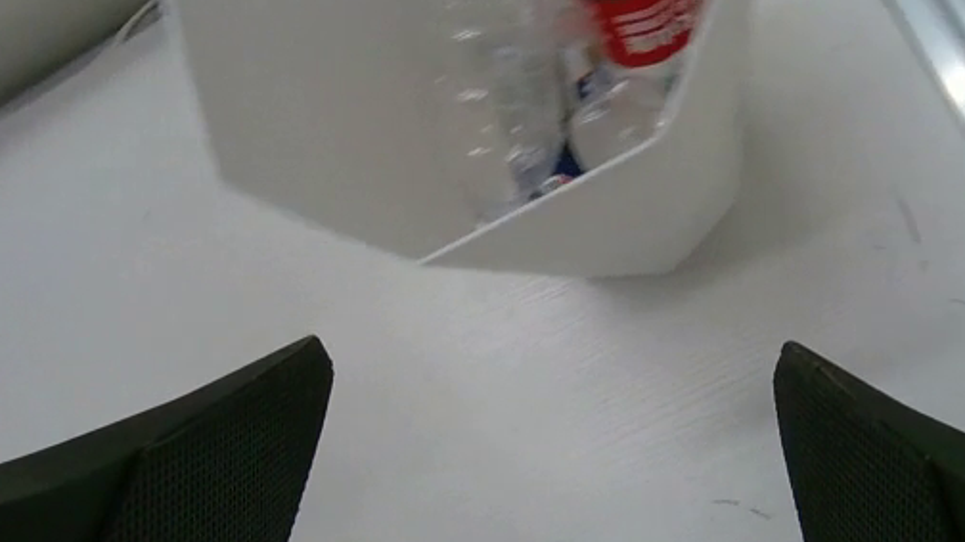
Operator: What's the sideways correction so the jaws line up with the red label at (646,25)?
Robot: right by 3.4 centimeters
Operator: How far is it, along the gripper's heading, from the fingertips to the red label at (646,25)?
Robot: 21.8 centimeters
